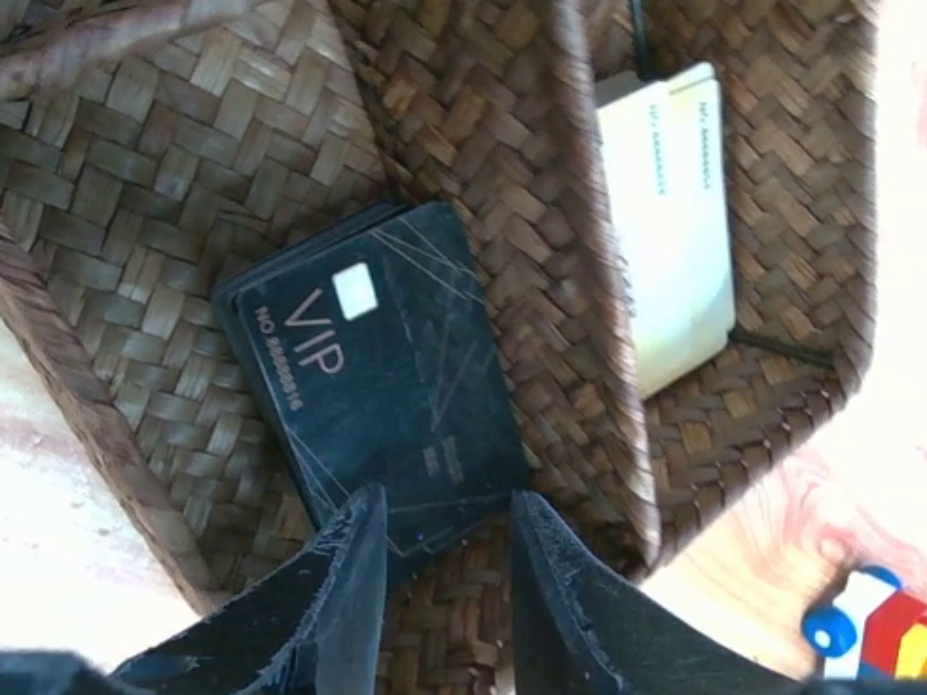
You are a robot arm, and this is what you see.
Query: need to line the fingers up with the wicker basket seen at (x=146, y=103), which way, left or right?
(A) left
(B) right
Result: A
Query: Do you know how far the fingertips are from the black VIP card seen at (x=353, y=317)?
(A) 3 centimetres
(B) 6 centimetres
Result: B
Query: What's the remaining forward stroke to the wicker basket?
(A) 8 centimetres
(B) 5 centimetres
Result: A
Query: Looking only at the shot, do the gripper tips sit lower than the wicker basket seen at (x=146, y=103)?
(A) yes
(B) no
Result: A
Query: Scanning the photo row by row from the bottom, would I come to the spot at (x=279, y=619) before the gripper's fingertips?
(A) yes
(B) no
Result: A
